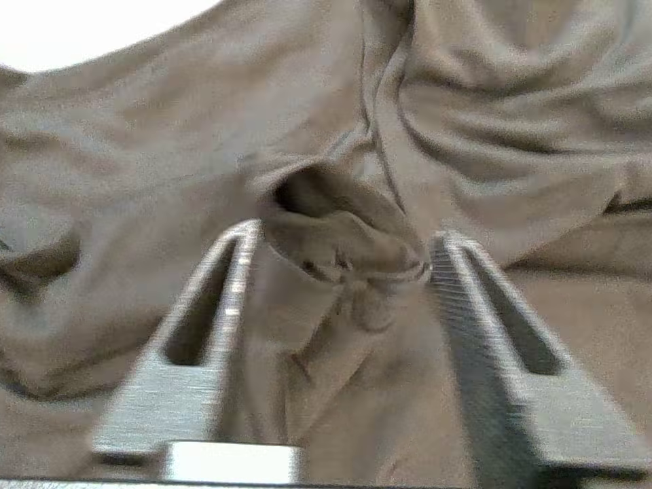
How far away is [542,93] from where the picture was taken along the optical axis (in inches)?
9.73

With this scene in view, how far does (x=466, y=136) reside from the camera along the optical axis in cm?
24.3

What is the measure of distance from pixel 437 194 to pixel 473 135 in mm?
52

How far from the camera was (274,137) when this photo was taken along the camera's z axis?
0.731ft

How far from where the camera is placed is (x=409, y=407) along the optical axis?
19.9 cm

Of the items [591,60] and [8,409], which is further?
[591,60]

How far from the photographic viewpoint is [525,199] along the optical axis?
21.8 cm

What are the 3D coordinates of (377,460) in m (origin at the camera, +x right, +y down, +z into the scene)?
(0.022, 0.094, 0.190)

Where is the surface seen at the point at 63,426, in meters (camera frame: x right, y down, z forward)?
(-0.108, 0.075, 0.175)

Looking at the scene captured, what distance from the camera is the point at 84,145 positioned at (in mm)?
212

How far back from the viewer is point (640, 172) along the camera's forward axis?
0.720 feet

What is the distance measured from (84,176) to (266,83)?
10.2 centimetres

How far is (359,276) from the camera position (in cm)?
19.0

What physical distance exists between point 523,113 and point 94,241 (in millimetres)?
231

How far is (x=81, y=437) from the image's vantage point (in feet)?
0.584

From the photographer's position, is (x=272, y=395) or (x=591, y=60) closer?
(x=272, y=395)

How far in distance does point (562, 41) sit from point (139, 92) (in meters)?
0.230

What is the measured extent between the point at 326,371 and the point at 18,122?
0.618 feet

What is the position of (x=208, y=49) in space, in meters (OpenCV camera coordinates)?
(-0.062, -0.102, 0.229)

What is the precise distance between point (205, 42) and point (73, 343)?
6.35 inches
